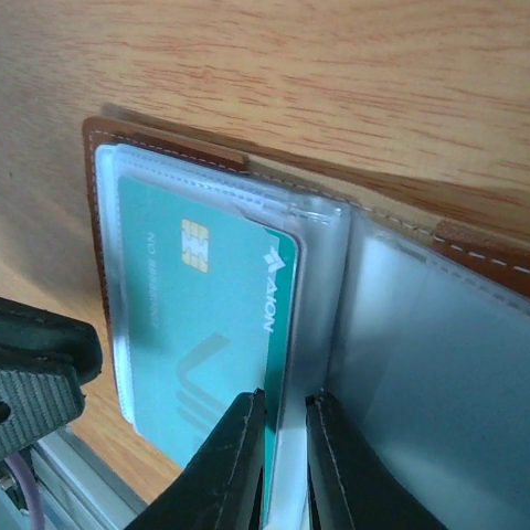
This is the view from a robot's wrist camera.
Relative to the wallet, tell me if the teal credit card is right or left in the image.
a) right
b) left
b
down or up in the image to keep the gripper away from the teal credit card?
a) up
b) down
b
